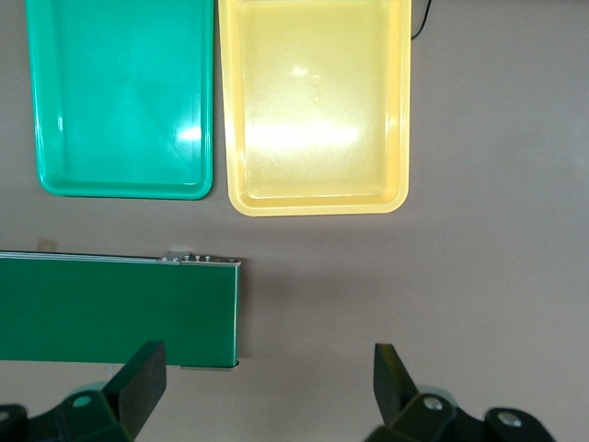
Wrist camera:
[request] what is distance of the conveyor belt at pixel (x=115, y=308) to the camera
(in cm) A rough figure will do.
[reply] 49 cm.
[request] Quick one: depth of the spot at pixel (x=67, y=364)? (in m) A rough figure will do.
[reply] 0.58 m.
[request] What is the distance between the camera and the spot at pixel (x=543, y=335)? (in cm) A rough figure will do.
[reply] 59 cm.
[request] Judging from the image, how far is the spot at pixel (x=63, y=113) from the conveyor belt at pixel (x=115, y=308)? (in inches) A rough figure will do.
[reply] 12 in.
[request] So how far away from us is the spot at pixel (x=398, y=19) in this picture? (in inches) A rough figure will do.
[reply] 20 in.
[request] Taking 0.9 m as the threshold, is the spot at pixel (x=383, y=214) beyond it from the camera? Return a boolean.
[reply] False
